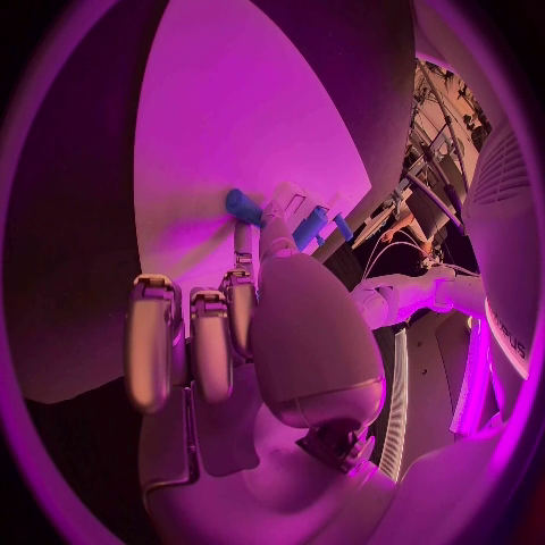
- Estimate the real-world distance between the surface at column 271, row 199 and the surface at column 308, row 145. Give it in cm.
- ~4.8 cm
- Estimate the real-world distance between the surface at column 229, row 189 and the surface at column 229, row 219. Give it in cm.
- ~2.6 cm
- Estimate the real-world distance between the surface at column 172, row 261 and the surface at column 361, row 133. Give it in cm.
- ~21.3 cm
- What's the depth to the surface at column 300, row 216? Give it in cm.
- Maybe 15.3 cm.
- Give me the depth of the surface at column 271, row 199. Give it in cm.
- Looks like 13.0 cm.
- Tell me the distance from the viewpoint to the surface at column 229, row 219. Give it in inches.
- Its depth is about 4.7 in.
